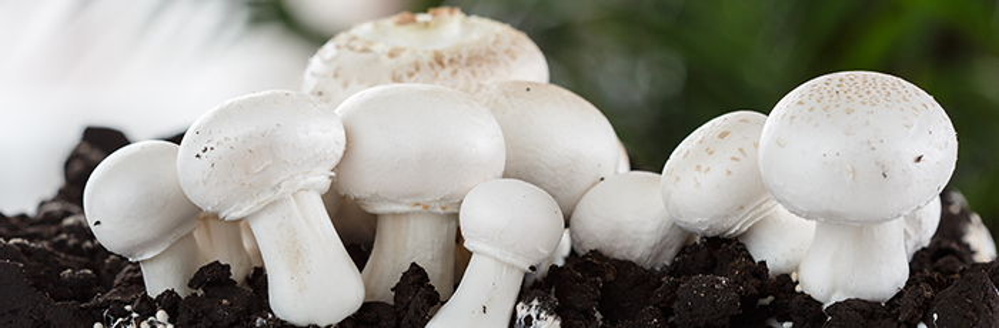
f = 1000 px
How much more distant from the viewpoint is the mushroom cap at 424,56 than the point at 196,176 (centimetres)? Digits only.
8.6

Depth reading at the mushroom stalk at 855,261 (centimetres)? Digits only.
20.2

How far apart, point to point, are the mushroom cap at 424,56 and the point at 109,208 (centimetres)? Digits only.
10.5

What's the camera depth reading for the point at 109,208 (centimetres)? Digits only.
20.3

Camera-to-point at 682,181 range (centimetres)? Digits only.
21.2

What depth would a depth sensor at the camera report for the point at 406,177 (centimetres)? Digits only.
20.7

distance the point at 406,177 and the mushroom stalk at 855,261
Report lengths in centimetres. Digits only.
9.3

